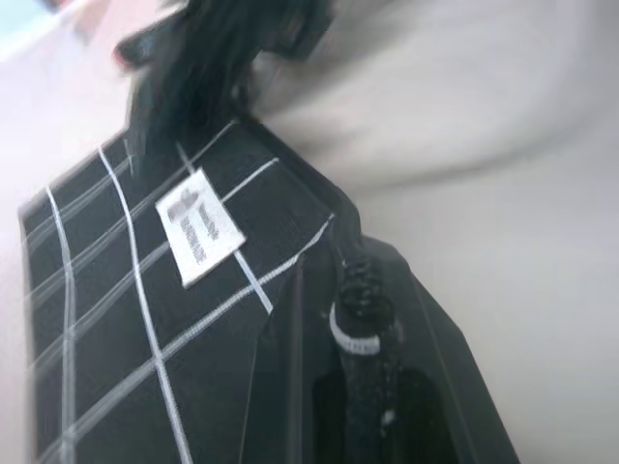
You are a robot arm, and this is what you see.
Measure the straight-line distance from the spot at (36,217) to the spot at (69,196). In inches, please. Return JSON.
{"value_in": 1}
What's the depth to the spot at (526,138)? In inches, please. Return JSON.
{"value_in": 4}
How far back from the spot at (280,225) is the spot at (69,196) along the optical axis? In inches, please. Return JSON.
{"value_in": 3}
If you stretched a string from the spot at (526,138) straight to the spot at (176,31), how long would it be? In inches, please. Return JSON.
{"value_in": 5}
